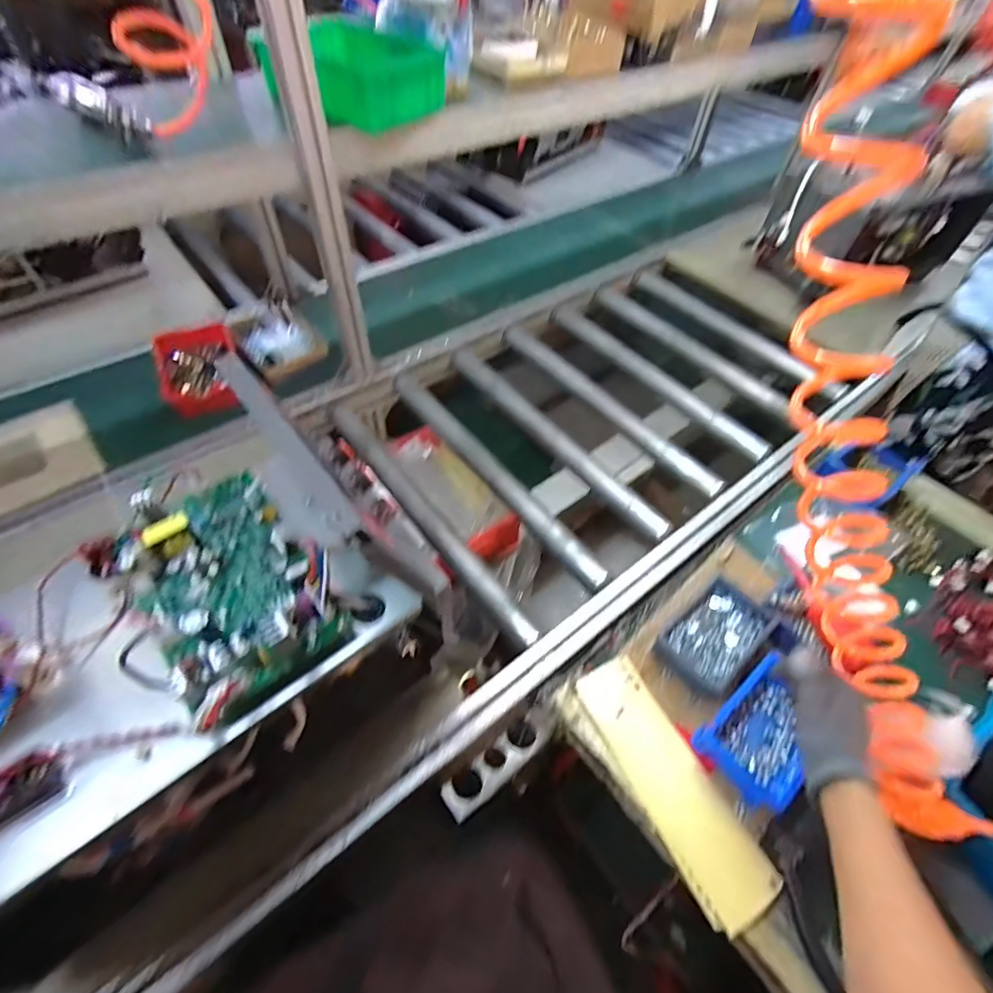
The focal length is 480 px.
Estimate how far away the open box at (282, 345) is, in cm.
96.6
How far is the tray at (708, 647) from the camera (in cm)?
63.0
